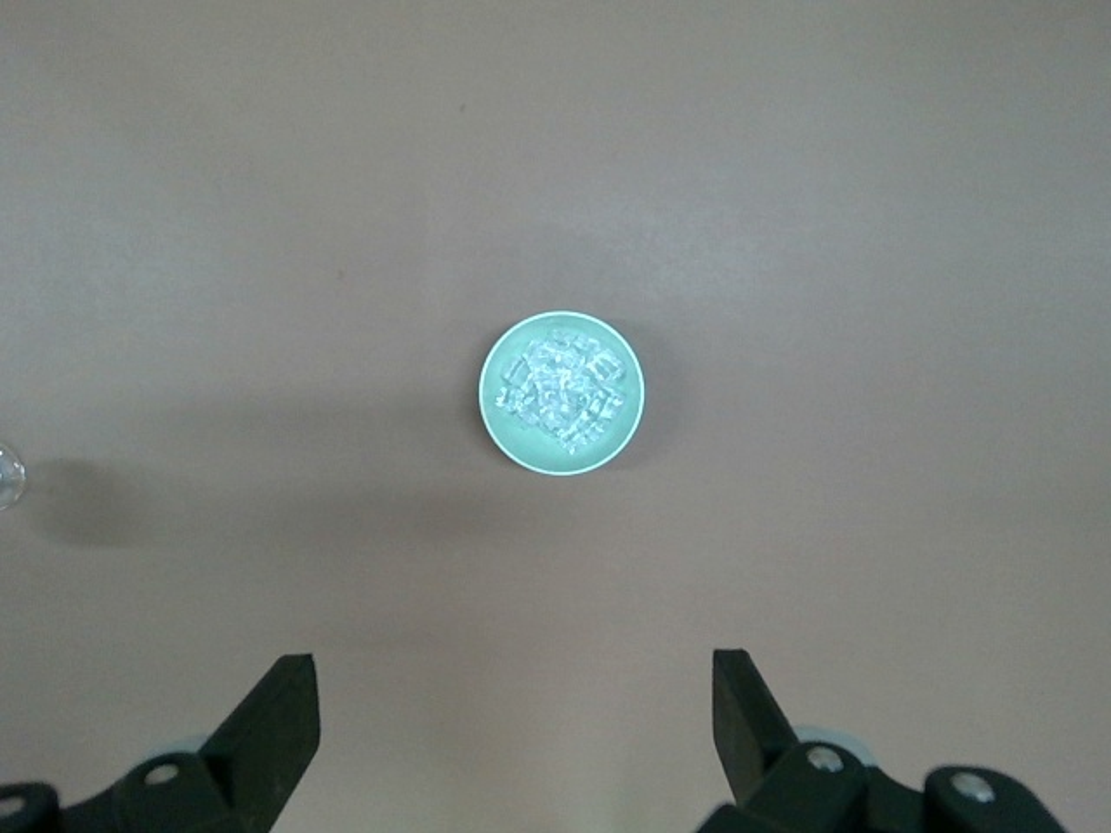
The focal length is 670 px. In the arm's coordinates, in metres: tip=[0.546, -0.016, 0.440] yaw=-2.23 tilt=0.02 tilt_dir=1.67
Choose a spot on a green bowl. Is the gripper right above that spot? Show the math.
Green bowl: pixel (530, 446)
Spot straight below the gripper: (550, 424)
Offset right in the picture: about -0.017 m
Offset up in the picture: about -0.018 m
Picture right, in the arm's axes = (cos(yaw), sin(yaw)) = (cos(-2.23), sin(-2.23)) = (-0.612, -0.790)
Picture up, in the arm's axes = (-sin(yaw), cos(yaw)) = (0.790, -0.612)
Move = offset right * picture right + offset up * picture up = -0.017 * (-0.612, -0.790) + (-0.018) * (0.790, -0.612) = (-0.004, 0.024) m
Goal = tip + move = (0.546, -0.016) + (-0.004, 0.024) = (0.542, 0.008) m
Length of the move = sqrt((-0.004)^2 + 0.024^2) = 0.024 m
Lined up (within 0.02 m)? 0.024 >= 0.02, so no
